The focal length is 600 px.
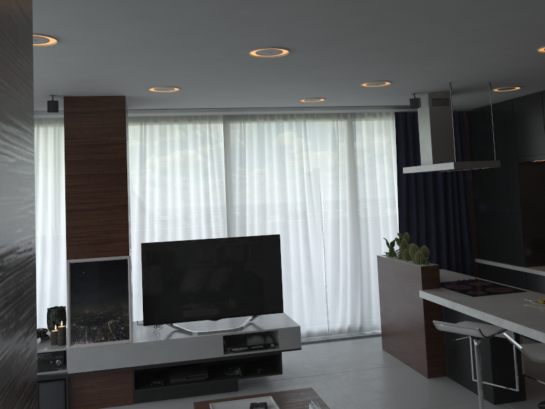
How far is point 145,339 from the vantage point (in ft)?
16.9

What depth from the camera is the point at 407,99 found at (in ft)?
19.7

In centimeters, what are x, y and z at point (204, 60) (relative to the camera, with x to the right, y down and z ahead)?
(-44, -93, 385)

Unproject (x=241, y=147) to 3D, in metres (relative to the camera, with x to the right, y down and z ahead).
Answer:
(-0.34, -0.64, 6.73)

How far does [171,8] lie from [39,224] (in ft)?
14.3

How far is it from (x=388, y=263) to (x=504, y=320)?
2018mm

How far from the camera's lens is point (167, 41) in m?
3.32

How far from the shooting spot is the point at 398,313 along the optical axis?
233 inches

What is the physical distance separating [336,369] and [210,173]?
248 centimetres

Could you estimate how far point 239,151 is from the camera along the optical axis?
677cm

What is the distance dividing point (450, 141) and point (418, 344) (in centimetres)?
190

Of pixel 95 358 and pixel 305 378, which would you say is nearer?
pixel 95 358

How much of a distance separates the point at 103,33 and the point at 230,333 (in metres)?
2.98

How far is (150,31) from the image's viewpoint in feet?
10.1

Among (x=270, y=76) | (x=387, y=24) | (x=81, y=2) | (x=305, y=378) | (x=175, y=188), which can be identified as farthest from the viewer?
(x=175, y=188)

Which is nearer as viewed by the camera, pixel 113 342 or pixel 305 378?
pixel 113 342

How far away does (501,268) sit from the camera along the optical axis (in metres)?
6.79

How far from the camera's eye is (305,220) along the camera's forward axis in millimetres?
6902

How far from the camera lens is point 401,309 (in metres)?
5.82

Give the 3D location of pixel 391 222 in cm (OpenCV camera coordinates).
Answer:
(142, 22, 718)

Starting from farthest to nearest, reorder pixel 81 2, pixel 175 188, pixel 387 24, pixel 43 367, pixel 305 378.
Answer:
1. pixel 175 188
2. pixel 305 378
3. pixel 43 367
4. pixel 387 24
5. pixel 81 2

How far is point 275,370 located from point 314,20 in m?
3.38
